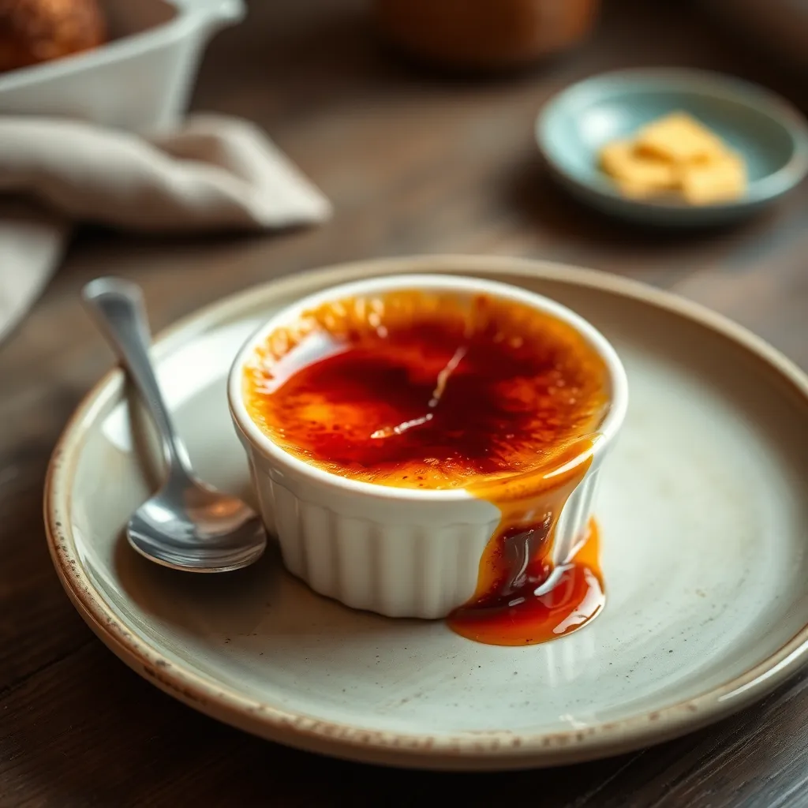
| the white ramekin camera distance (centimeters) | 32 |
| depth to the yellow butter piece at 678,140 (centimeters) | 50 |
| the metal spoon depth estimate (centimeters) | 36 |
